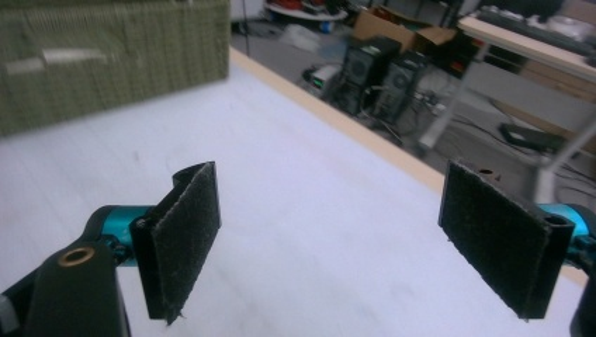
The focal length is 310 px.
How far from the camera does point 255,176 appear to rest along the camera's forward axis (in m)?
0.353

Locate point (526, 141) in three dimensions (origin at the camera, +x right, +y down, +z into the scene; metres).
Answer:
(1.397, -0.164, 1.851)

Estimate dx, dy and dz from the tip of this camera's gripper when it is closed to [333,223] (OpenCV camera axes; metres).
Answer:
(0.029, 0.052, 0.209)

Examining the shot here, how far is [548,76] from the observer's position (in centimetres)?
195.7

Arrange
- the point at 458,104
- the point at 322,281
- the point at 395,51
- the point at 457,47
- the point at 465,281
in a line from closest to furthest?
the point at 322,281 < the point at 465,281 < the point at 395,51 < the point at 458,104 < the point at 457,47

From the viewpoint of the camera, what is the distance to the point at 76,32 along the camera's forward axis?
1.042ft

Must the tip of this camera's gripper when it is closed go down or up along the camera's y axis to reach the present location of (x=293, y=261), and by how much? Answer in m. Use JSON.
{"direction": "down", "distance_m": 0.080}

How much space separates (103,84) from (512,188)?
70.49 inches

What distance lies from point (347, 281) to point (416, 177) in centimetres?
21.8

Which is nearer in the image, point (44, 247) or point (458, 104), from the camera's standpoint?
point (44, 247)

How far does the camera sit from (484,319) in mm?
271

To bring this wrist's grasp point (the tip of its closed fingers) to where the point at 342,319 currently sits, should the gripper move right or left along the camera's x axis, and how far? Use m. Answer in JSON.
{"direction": "right", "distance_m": 0.028}

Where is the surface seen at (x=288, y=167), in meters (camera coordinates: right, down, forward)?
(-0.011, 0.000, 0.374)

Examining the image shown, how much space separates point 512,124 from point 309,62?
1.487m

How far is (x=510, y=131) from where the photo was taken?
1.913 metres

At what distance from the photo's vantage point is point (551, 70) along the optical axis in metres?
1.932

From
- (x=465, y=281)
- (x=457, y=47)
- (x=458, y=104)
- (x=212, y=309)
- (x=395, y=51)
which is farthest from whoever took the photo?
(x=457, y=47)

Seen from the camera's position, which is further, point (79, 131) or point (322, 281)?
point (79, 131)

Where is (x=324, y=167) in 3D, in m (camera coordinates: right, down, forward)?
(0.033, 0.000, 0.386)

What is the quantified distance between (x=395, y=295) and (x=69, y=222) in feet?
0.975

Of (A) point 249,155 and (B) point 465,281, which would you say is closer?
(B) point 465,281

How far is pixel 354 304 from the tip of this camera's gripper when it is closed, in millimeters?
189

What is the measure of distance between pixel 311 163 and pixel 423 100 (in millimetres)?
1899

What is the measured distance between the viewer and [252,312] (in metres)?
0.240

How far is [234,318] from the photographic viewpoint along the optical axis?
9.24 inches

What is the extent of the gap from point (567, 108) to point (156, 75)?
1.818 m

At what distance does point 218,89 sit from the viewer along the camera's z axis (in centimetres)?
47.8
